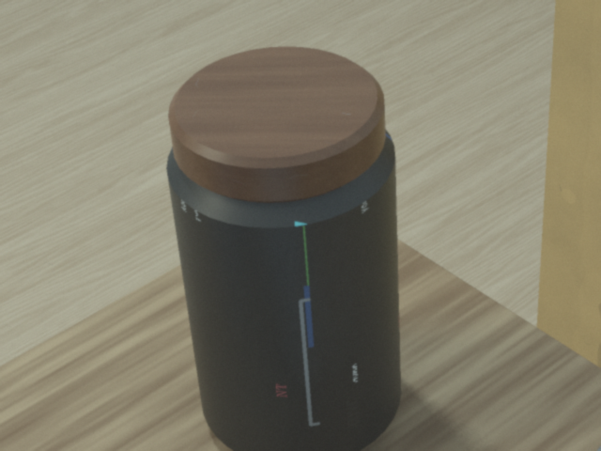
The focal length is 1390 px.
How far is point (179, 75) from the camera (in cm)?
238.2
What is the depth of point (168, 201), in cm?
209.9
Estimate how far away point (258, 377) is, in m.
0.414
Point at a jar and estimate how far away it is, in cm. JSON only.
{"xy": [288, 248], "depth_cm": 38.2}
